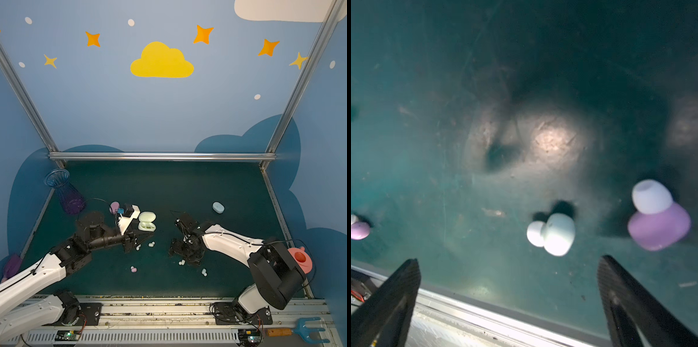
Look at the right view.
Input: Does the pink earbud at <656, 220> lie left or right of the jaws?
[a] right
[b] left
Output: a
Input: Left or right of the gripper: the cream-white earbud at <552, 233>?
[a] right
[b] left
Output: a
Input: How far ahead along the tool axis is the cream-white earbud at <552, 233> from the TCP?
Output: 1.1cm
